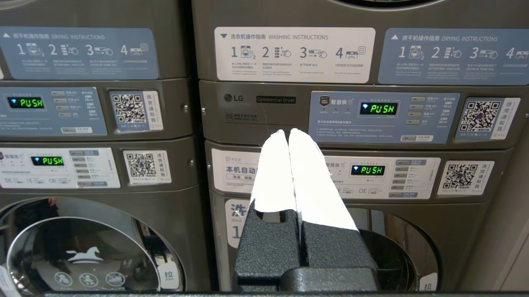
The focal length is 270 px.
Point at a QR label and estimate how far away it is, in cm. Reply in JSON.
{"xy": [465, 173], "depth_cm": 57.1}
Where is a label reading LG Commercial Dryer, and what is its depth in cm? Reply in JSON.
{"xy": [265, 54], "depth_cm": 49.1}
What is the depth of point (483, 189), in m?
0.589
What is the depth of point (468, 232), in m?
0.639
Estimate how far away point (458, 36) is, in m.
0.460
